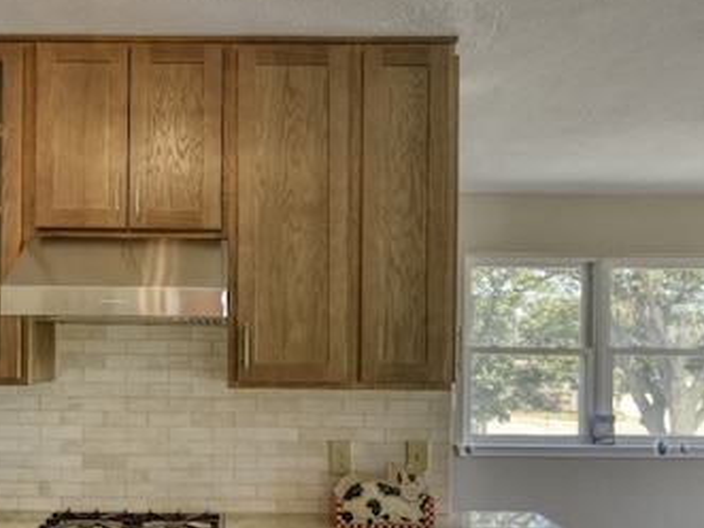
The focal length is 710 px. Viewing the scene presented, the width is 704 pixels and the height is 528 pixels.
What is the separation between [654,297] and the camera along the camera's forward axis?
4837 millimetres

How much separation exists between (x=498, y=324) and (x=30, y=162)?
3.31 m

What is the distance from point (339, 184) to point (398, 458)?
102cm

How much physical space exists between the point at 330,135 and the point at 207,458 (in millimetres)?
1192

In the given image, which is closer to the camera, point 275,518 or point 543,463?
point 275,518

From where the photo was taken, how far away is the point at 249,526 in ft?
7.46

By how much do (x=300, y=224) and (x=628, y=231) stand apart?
125 inches

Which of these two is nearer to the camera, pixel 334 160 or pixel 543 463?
pixel 334 160

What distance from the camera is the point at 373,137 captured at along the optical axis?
223 centimetres

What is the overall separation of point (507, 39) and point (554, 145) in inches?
53.9

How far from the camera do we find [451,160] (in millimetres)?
2253

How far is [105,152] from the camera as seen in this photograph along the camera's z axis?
2.10 metres

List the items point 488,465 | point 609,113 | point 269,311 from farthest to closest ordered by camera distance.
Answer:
point 488,465
point 609,113
point 269,311

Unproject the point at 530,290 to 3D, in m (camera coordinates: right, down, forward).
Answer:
(1.10, 0.19, 4.72)

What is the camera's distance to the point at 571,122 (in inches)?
127

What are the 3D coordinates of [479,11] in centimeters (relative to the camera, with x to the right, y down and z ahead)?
(33, -68, 210)

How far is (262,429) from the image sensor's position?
2489mm

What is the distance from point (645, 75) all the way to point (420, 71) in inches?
34.6

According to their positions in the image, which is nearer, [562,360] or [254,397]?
[254,397]

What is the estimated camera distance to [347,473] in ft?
8.18

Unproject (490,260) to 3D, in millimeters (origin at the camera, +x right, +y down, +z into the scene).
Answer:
(841, -3, 4669)

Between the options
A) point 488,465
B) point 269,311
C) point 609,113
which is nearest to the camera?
point 269,311

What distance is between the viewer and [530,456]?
453cm
